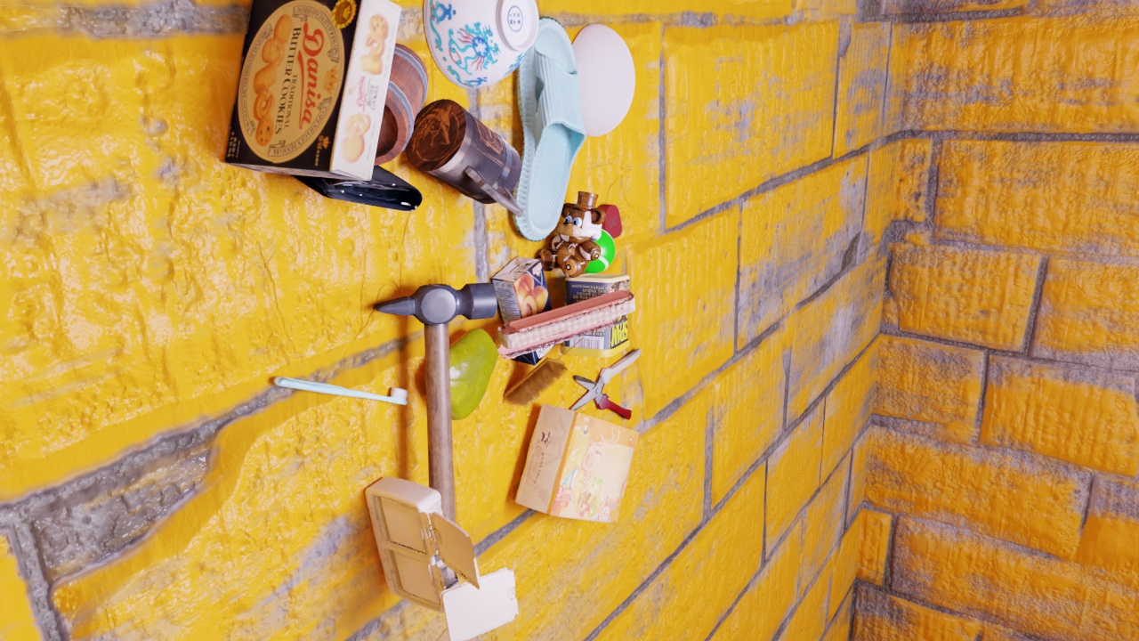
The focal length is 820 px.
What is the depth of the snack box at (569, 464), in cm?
118.3
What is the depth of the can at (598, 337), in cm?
114.1
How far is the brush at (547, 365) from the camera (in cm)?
107.2
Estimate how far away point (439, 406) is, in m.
0.884
